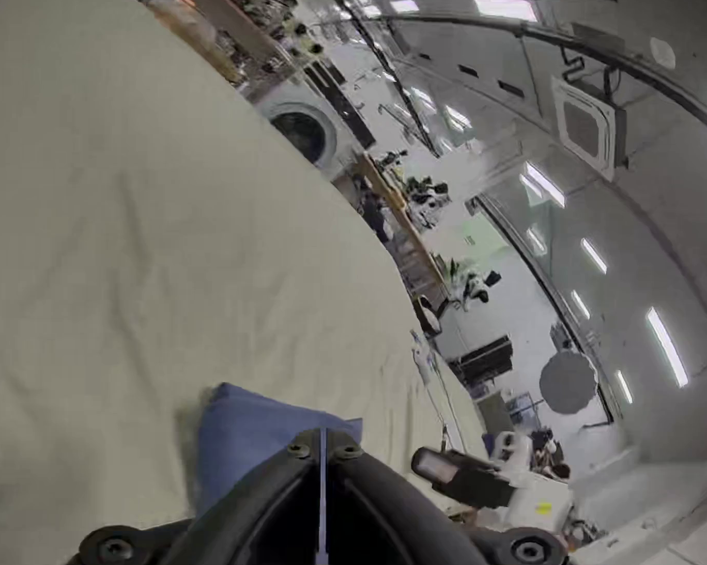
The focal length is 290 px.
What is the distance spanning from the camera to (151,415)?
0.163 metres

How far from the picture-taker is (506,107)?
569.2 centimetres

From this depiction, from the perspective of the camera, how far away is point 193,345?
23.0cm

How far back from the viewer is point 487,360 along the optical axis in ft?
20.086

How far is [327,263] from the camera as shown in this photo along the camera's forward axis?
63.6 cm

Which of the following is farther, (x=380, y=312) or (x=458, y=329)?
(x=458, y=329)

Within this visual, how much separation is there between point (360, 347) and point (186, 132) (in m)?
0.497

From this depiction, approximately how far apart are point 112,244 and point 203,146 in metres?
0.285

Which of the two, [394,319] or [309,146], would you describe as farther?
[309,146]

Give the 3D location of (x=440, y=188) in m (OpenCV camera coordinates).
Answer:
(1.443, -1.545, 4.590)

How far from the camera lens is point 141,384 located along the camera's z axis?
0.167 metres

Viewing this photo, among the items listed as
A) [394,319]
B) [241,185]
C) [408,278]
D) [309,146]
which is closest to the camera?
[241,185]

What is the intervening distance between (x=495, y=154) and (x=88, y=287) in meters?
7.964

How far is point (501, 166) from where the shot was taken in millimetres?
6618

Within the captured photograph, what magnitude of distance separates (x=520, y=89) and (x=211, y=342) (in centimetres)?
887.8

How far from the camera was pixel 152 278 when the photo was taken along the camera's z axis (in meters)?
0.219

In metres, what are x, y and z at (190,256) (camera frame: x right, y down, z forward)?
(-0.170, -0.030, 0.278)

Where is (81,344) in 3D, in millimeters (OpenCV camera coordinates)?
(-181, 40, 137)

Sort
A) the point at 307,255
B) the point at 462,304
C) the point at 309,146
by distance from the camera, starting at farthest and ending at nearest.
the point at 462,304 → the point at 309,146 → the point at 307,255

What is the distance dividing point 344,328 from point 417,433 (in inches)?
12.37

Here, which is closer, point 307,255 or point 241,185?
point 241,185

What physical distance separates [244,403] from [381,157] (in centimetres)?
767.1

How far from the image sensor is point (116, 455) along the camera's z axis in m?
0.124
